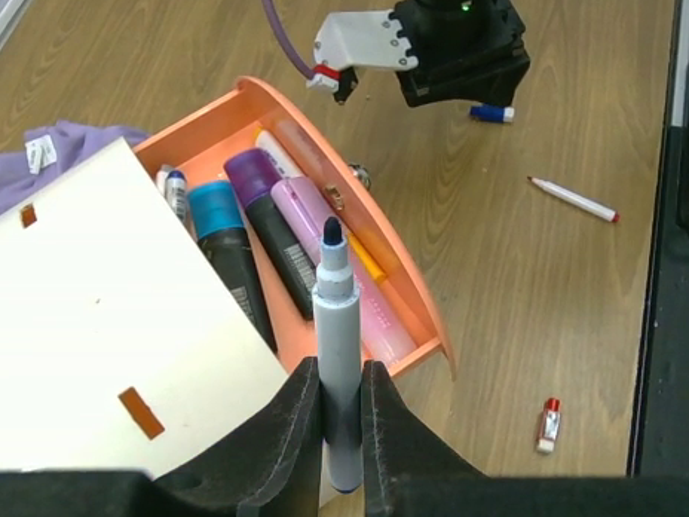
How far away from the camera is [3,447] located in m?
0.224

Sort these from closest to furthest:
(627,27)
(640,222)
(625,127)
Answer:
(640,222)
(625,127)
(627,27)

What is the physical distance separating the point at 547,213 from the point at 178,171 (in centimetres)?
33.3

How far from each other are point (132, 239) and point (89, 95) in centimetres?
45.0

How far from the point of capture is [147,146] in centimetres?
33.4

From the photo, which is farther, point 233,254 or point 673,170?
point 673,170

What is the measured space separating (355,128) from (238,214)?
28.3cm

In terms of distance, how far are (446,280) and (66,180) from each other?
1.031 feet

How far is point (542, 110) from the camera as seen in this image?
22.49 inches

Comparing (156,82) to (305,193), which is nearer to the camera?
(305,193)

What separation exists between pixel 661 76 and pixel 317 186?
1.440ft

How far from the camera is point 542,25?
619 millimetres

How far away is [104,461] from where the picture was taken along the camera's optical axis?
0.227 metres

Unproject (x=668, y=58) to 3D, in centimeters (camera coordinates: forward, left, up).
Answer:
(58.6, -32.9, 20.2)

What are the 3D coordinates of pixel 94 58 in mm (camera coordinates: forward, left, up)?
(655, 271, 216)

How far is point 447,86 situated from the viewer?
45.0 centimetres

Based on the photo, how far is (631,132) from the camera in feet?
1.810

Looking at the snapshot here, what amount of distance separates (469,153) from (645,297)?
0.205 meters

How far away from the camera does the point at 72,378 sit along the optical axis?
0.231 meters

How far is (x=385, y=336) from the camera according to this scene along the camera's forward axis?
283mm

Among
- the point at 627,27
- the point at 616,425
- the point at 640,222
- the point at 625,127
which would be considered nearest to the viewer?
the point at 616,425

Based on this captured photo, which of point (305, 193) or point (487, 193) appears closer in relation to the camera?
point (305, 193)

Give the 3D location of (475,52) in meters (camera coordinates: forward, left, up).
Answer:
(0.433, -0.097, 0.150)
